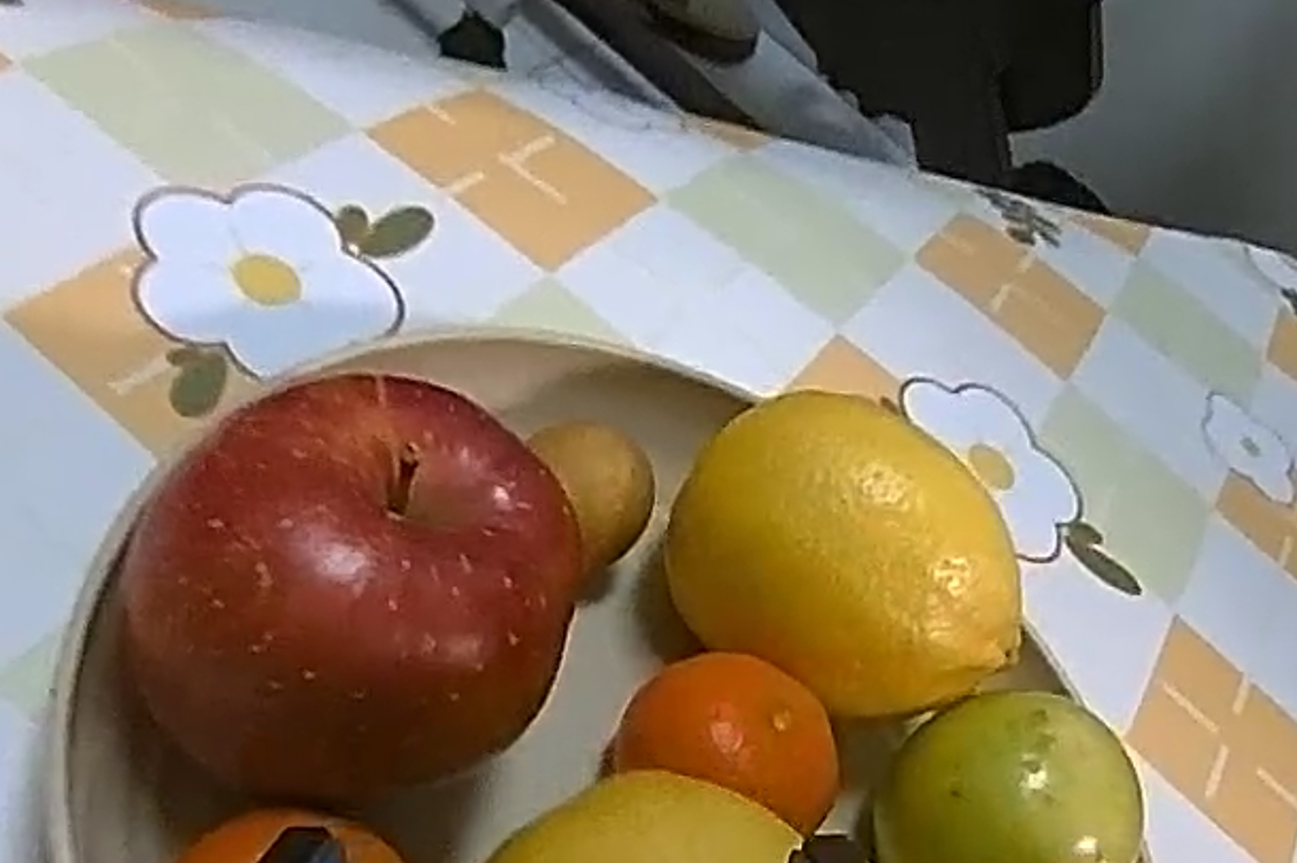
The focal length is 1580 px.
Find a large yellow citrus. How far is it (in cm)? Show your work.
Pixel: (834, 547)
Edge pixels: (692, 468), (1017, 644)
Span in the image = sqrt((1017 - 692)^2 + (644 - 468)^2) = 370 px
Real span: about 6.5 cm
Depth = focal length * real span / span in the image = 1580 * 6.5 / 370 = 27.8 cm
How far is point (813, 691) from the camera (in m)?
0.259
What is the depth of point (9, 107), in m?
0.304
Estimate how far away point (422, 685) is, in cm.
19.9
